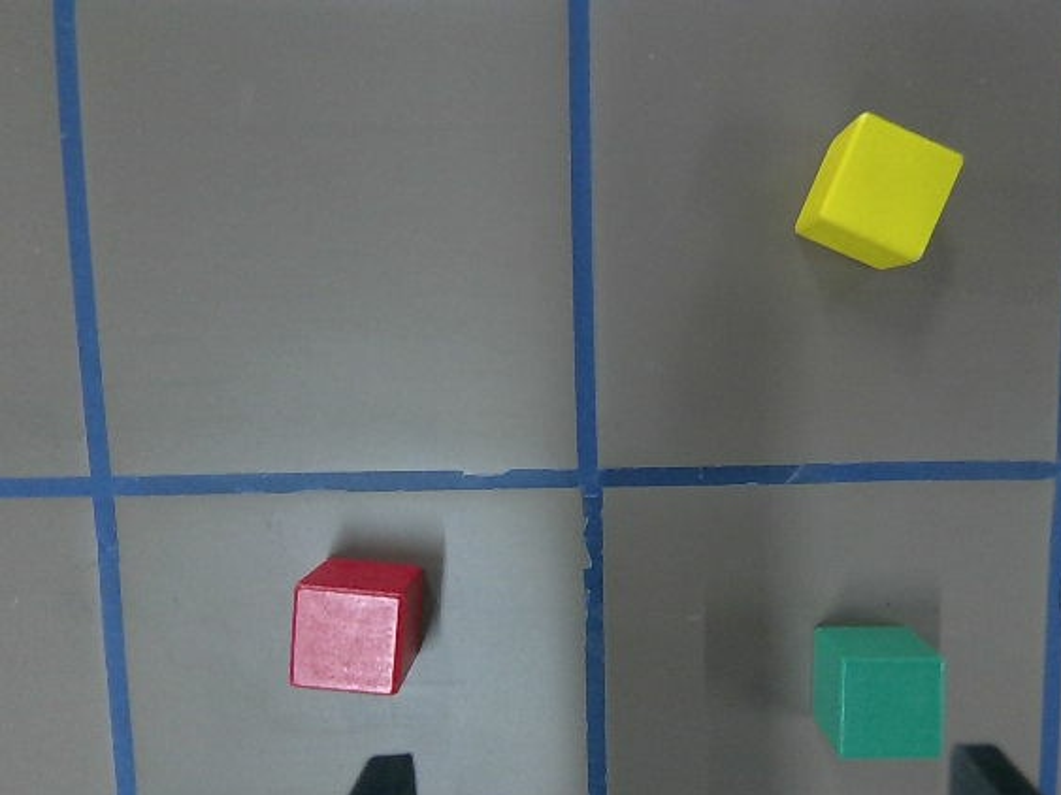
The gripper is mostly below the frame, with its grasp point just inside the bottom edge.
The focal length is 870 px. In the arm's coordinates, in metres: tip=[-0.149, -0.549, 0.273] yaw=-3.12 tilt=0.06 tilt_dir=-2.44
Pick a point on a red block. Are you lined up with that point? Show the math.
Red block: at (359, 611)
Where the gripper would land: (612, 527)
Error right in the image ≈ -0.116 m
Error up in the image ≈ -0.027 m
Image right, in the arm's axes = (cos(yaw), sin(yaw)) = (cos(-3.12), sin(-3.12)) = (-1.000, -0.022)
Image up, in the arm's axes = (-sin(yaw), cos(yaw)) = (0.022, -1.000)
Move = error right · image right + error up · image up = -0.116 · (-1.000, -0.022) + (-0.027) · (0.022, -1.000) = (0.115, 0.030) m
Goal = tip + move = (-0.149, -0.549) + (0.115, 0.030) = (-0.034, -0.519) m
Distance to move = √(0.115² + 0.030²) = 0.119 m
Lined up (within 0.02 m)? 0.119 ≥ 0.02, so no
